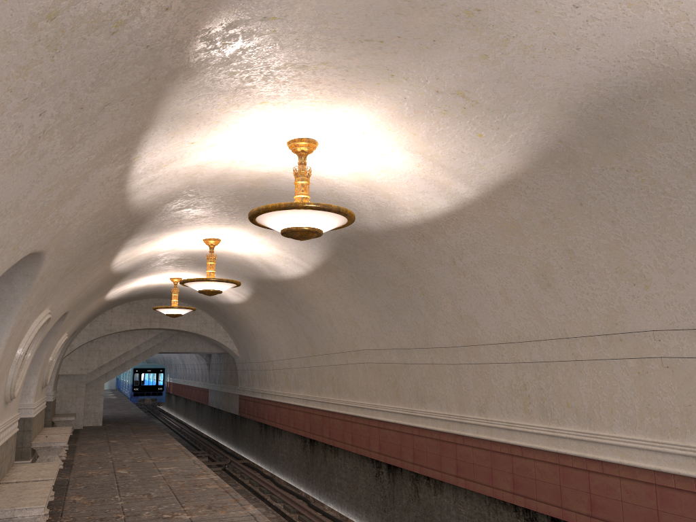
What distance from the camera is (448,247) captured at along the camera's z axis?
6999mm

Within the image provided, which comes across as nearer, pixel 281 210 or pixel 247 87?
pixel 247 87

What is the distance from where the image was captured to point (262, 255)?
10867mm

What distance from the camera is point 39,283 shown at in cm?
603

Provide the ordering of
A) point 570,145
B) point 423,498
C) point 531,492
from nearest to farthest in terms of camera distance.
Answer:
point 570,145 → point 531,492 → point 423,498

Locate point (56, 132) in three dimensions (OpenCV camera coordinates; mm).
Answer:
(-1519, -666, 3135)

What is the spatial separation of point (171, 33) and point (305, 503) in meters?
11.8

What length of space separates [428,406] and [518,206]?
4.19 m

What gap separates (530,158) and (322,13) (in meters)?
2.34

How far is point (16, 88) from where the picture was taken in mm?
2395

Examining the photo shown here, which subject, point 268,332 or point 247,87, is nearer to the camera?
point 247,87

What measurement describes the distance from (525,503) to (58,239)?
18.4ft

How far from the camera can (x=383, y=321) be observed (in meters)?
9.62

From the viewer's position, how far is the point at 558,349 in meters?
6.28

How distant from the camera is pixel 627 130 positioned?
168 inches

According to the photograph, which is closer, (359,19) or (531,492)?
(359,19)

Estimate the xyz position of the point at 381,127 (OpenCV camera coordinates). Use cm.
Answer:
(30, -119, 536)

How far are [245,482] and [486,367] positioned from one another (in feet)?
33.2

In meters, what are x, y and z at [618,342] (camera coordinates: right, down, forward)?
(2.49, 0.75, 5.55)

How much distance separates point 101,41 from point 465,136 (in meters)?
3.29

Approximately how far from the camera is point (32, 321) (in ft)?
23.8

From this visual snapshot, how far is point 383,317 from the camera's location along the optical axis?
9.57 meters

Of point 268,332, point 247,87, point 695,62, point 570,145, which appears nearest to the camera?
point 695,62
